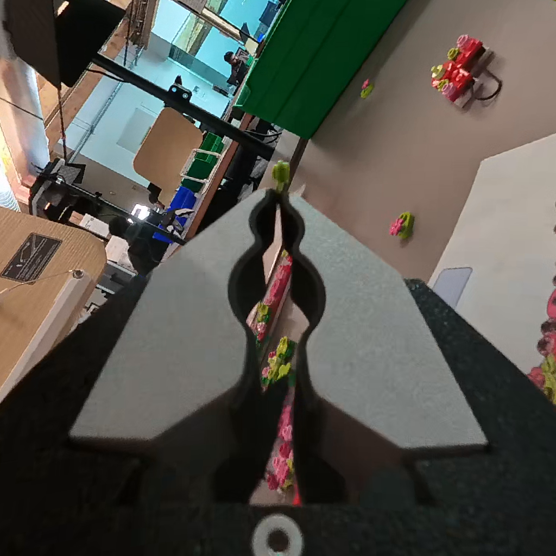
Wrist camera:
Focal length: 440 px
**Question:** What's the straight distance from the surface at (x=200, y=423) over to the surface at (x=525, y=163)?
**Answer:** 17.0 cm

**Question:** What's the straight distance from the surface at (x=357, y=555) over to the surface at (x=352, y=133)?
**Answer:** 38.9 cm

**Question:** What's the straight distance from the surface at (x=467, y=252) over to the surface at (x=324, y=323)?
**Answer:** 12.3 cm

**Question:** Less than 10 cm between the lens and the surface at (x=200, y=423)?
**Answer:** yes

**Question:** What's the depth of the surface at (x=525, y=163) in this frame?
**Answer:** 17.6 cm

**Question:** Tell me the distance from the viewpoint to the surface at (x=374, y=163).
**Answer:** 31.7 cm

